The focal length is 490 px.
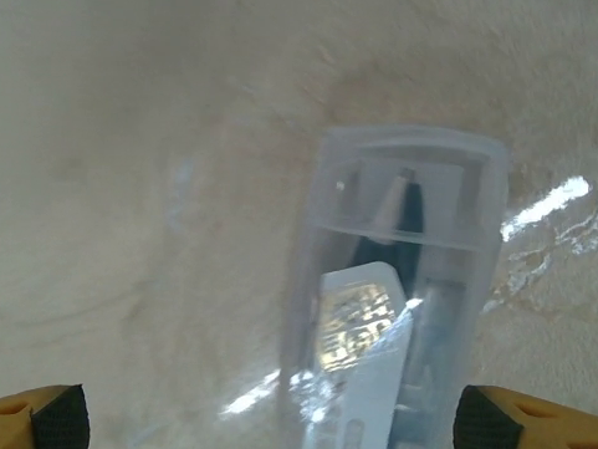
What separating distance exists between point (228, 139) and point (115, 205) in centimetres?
3.9

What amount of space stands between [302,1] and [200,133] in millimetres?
40

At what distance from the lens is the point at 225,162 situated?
0.128 m

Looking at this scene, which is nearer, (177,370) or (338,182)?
(338,182)

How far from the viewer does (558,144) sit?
116 mm

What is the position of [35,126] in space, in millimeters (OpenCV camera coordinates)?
(-73, -27, 131)

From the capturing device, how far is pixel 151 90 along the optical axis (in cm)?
12.4

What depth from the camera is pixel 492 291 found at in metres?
0.130

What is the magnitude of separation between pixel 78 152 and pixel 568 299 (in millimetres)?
135

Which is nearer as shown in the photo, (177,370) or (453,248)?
(453,248)

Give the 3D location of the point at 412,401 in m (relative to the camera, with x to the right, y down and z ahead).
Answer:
(0.029, 0.045, 0.125)

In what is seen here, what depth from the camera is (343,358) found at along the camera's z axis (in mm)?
121

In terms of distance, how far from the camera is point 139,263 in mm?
142

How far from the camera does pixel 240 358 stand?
14.8cm

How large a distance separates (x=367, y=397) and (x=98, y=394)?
3.74 inches

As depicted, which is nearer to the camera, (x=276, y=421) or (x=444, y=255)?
(x=444, y=255)

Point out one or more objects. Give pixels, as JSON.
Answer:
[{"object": "clear pen case", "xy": [400, 310]}]

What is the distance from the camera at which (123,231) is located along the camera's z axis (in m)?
0.139
